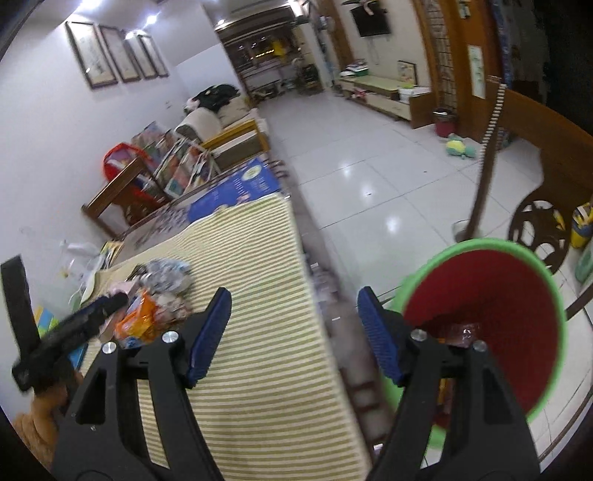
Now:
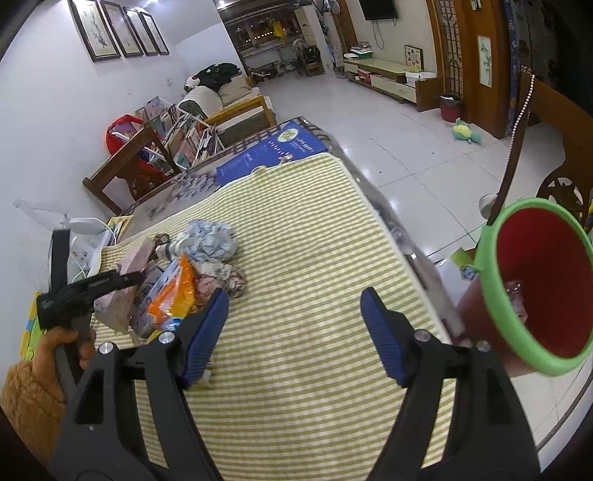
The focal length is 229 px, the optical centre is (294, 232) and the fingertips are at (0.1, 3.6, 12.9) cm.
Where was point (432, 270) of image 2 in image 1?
[351, 316]
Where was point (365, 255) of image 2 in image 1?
[285, 298]
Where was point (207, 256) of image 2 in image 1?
[163, 290]
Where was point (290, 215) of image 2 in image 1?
[236, 256]
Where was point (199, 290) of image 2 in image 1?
[154, 318]
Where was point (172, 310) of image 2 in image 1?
[132, 331]
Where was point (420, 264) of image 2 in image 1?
[337, 310]
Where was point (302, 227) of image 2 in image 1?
[243, 267]
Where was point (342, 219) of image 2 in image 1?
[274, 262]
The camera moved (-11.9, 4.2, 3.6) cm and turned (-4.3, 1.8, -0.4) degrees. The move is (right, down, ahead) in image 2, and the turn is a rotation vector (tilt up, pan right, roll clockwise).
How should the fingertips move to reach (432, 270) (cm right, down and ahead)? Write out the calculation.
In image 1: (351, 316)
Lens distortion: too large to triangulate
Depth ≈ 25.4 cm
Right of the camera ≈ 17.8 cm
Down from the camera ≈ 5.0 cm
From the fingertips = (right, down, depth) − fingertips = (17.8, 5.0, 25.4) − (0.1, 3.6, 12.9) = (17.7, 1.4, 12.5) cm
Between the fingers? no
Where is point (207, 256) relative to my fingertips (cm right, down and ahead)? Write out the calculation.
In image 1: (163, 290)
Lens distortion: too large to triangulate
Depth ≈ 31.3 cm
Right of the camera ≈ -12.6 cm
Down from the camera ≈ 3.6 cm
From the fingertips = (right, down, depth) − fingertips = (-12.6, 3.6, 31.3) − (0.1, 3.6, 12.9) = (-12.7, 0.0, 18.4) cm
Between the fingers? no
